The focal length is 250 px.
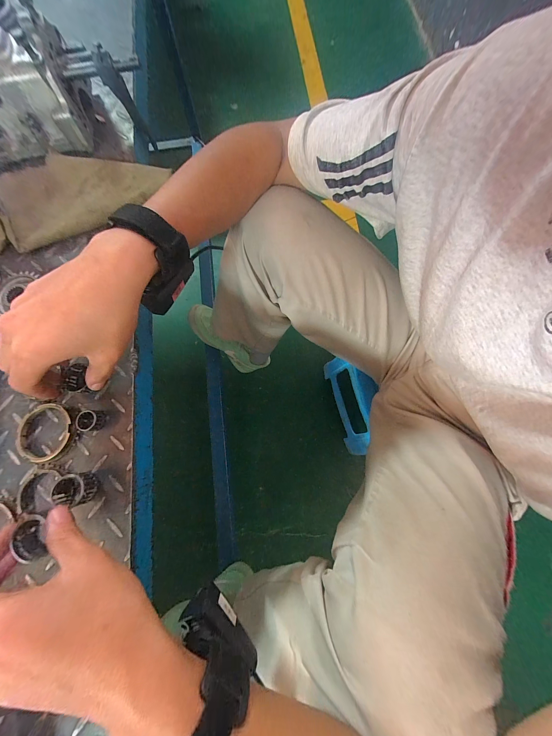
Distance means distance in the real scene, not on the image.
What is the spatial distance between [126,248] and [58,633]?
253 mm

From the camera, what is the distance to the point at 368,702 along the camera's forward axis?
0.585 ft

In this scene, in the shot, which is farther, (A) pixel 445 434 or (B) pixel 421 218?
(A) pixel 445 434

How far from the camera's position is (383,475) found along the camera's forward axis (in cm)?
35.3

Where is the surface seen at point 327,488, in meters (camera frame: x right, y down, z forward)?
(0.180, 0.419, 0.854)

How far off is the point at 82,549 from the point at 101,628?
55 millimetres

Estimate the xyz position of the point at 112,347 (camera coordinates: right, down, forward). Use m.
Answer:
(-0.146, -0.018, 0.219)

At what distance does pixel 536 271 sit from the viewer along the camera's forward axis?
0.652ft

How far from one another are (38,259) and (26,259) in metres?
0.015

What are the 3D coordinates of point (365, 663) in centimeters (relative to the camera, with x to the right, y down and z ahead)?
(6.9, 22.8, 19.0)

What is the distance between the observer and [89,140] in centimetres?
33.8

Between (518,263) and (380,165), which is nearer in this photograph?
(518,263)

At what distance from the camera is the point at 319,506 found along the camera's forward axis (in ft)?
2.759

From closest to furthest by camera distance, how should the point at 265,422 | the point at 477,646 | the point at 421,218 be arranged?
the point at 477,646 < the point at 421,218 < the point at 265,422

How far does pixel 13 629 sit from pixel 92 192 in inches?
16.86

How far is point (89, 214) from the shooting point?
0.311m

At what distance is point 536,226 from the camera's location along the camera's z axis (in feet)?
0.610

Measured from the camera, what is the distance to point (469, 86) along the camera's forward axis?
6.91 inches

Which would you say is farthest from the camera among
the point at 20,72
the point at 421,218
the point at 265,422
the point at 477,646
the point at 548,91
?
the point at 265,422

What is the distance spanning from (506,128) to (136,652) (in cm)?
41.2

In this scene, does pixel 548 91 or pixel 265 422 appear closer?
pixel 548 91

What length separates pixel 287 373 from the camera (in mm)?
972

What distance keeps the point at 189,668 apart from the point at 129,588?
6.2 cm
